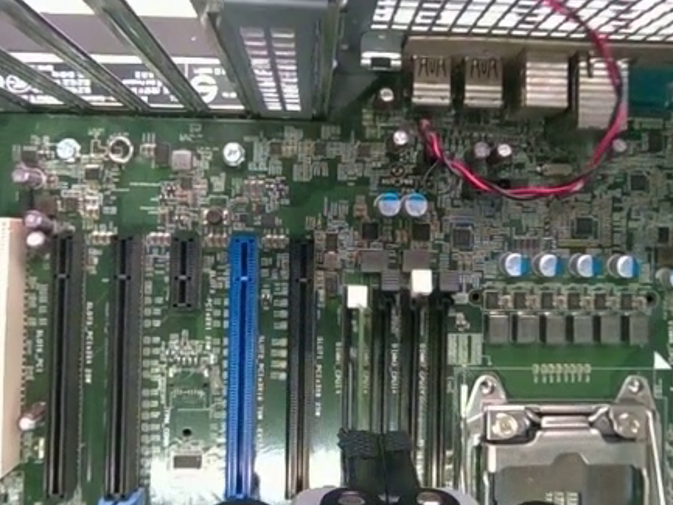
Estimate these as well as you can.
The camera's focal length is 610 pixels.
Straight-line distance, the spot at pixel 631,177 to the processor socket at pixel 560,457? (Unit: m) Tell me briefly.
Around 0.107 meters, point to point.
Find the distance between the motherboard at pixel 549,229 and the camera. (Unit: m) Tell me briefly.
Roughly 0.225 meters from the viewpoint.
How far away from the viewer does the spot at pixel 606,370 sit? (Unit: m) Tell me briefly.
Around 0.227 meters.
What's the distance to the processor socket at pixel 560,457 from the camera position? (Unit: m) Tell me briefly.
Somewhere near 0.223 meters.
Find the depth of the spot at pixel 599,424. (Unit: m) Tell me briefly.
I'd say 0.224 meters.
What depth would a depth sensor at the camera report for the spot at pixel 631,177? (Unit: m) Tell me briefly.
It's 0.226 meters away.
